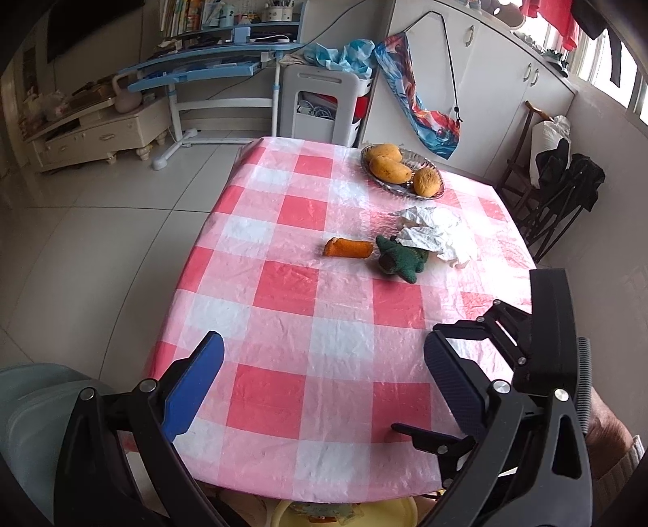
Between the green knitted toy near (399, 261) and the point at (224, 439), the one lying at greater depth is the green knitted toy near (399, 261).
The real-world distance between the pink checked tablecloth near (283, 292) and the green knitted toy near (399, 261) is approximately 11.8 centimeters.
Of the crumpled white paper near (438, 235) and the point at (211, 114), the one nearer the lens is the crumpled white paper near (438, 235).
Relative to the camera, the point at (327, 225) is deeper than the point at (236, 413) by 13.6 centimeters.
